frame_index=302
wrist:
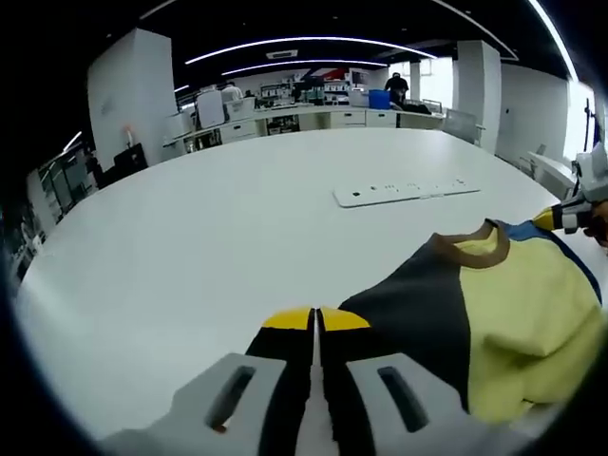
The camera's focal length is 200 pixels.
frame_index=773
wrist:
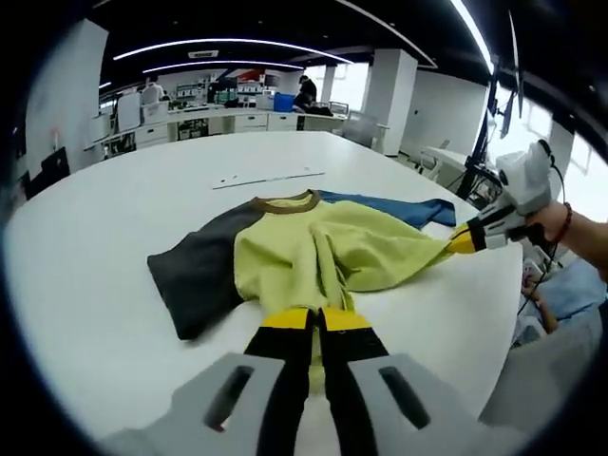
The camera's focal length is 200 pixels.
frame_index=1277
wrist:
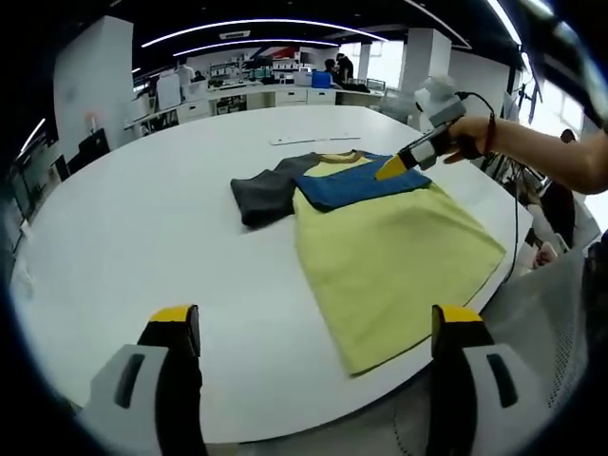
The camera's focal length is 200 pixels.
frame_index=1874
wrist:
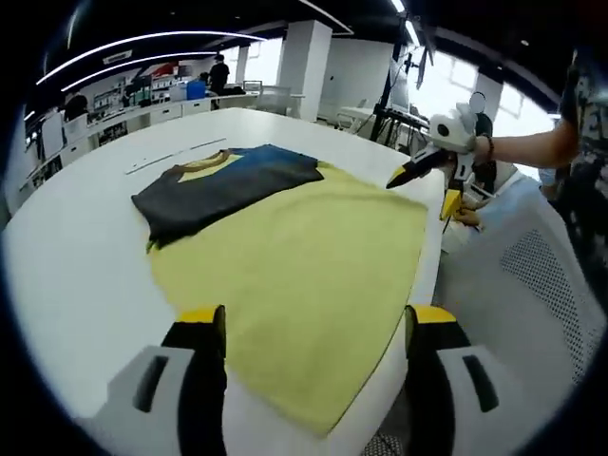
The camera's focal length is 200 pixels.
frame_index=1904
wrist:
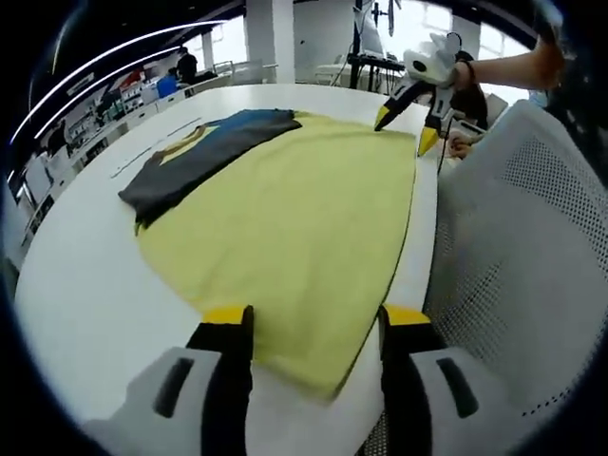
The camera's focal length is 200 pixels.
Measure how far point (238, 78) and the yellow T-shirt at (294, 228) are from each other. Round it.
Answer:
Roughly 306 cm.
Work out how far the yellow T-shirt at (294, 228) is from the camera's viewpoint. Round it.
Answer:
Roughly 17 cm.
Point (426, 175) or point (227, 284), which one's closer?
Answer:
Point (227, 284), it seems.
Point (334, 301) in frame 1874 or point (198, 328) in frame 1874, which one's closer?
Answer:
Closer: point (198, 328) in frame 1874
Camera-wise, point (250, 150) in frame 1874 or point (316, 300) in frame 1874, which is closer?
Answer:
That's point (316, 300) in frame 1874.
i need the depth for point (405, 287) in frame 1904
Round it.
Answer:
Roughly 13 cm from the viewpoint.
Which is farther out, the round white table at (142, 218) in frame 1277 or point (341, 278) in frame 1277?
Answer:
The round white table at (142, 218) in frame 1277 is further away.
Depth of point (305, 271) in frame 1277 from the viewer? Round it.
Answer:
Roughly 24 cm from the viewpoint.
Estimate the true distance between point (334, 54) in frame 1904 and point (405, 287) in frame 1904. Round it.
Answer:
494 cm
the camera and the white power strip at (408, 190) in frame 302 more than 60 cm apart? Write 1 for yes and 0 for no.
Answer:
0
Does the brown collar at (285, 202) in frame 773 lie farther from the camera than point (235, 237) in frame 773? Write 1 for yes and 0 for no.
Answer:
1
